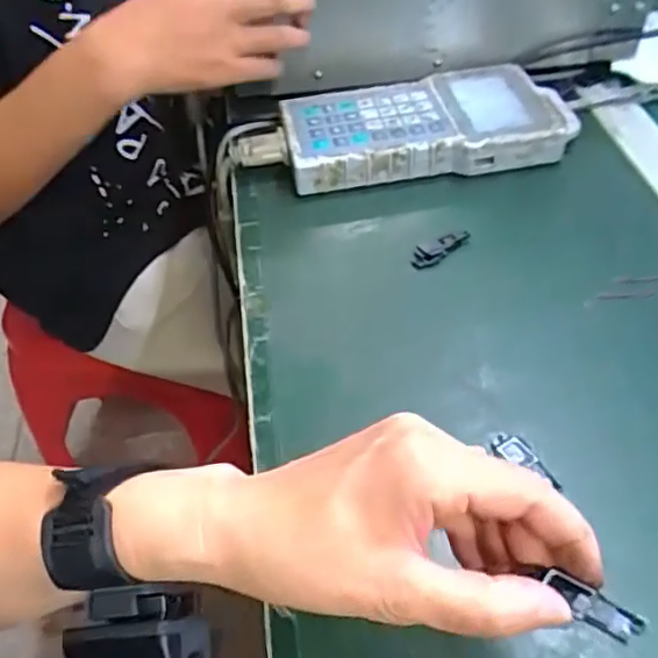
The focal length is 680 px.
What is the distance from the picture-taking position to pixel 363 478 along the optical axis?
9.08 inches

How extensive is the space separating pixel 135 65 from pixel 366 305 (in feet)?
0.752

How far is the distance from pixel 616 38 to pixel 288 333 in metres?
0.388

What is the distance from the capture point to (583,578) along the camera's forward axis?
240 millimetres

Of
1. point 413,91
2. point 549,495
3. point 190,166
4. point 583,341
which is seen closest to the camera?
point 549,495

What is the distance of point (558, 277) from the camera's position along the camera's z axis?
427mm

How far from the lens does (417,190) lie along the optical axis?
19.70 inches

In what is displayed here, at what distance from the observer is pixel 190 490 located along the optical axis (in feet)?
0.882

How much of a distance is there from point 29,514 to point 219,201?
0.325 m

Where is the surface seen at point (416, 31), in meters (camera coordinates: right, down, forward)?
(0.071, -0.242, 0.551)

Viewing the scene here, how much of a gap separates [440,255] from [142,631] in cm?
28.8

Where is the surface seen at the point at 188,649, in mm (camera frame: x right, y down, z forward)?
(-56, 127, 268)

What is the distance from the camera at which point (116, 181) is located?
25.29 inches

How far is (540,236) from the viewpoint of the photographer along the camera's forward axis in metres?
0.449

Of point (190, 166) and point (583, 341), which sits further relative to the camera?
point (190, 166)

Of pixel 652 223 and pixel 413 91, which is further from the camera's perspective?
pixel 413 91

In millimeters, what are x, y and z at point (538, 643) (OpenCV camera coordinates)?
(89, 134, 288)

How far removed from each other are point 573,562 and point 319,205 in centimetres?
32.3

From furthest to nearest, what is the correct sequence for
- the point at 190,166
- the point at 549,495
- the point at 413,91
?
the point at 190,166 > the point at 413,91 > the point at 549,495

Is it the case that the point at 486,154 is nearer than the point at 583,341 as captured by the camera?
No

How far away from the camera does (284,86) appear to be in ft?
1.840

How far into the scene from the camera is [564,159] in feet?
1.672

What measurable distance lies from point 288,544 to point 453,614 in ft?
0.197
